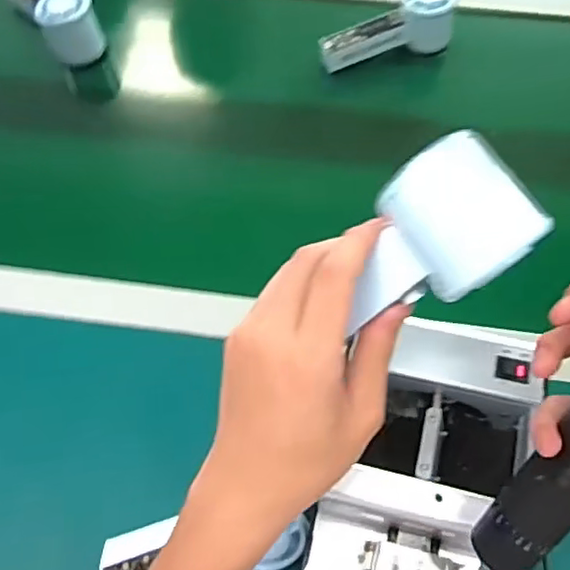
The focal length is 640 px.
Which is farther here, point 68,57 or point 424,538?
point 68,57

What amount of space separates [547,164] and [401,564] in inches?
27.05

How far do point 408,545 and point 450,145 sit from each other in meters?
0.265

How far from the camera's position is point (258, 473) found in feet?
0.979

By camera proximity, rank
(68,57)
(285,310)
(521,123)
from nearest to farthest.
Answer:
(285,310) → (68,57) → (521,123)

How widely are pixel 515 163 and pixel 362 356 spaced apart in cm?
70.4

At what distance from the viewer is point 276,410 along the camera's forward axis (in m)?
0.290

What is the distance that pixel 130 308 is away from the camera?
2.012 ft

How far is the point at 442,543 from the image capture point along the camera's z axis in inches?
16.03

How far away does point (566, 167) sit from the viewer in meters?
0.892

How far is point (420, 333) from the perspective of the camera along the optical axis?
41.9 centimetres

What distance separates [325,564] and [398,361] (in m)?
0.140

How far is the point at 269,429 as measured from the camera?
11.54 inches

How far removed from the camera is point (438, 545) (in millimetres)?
408

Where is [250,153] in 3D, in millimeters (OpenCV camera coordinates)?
(-52, -203, 994)

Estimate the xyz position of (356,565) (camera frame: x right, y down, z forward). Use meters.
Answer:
(0.047, 0.183, 0.409)

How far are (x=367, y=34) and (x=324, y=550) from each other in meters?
0.522

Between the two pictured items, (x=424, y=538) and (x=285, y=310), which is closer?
(x=285, y=310)

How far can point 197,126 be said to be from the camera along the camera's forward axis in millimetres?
984

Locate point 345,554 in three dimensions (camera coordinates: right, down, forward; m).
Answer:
(0.040, 0.176, 0.411)

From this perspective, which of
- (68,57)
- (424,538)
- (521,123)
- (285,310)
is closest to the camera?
(285,310)

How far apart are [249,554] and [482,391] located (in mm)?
178

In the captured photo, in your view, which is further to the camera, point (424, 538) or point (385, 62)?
point (385, 62)
